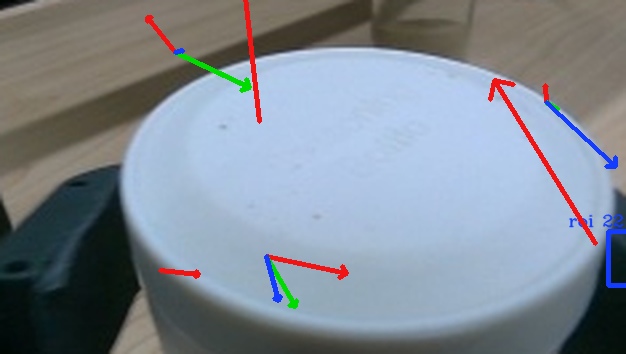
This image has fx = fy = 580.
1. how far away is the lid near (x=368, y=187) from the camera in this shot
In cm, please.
About 7.7 cm.
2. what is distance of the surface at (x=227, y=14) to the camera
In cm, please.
About 51.2 cm.
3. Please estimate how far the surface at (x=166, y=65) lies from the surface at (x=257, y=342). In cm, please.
About 39.4 cm.
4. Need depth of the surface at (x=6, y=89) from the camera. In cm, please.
About 39.7 cm.
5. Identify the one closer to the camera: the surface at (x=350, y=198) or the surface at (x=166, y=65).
The surface at (x=350, y=198).
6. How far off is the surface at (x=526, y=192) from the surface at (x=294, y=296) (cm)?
About 3.5 cm.
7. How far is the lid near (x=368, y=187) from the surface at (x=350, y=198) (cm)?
About 0.3 cm.
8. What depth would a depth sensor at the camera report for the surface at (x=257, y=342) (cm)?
About 6.3 cm.
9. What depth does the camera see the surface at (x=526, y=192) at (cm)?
About 7.7 cm.
